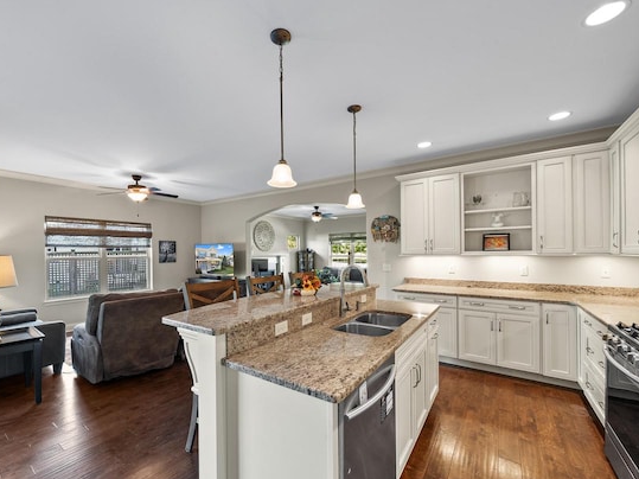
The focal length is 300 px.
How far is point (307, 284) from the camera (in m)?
2.51
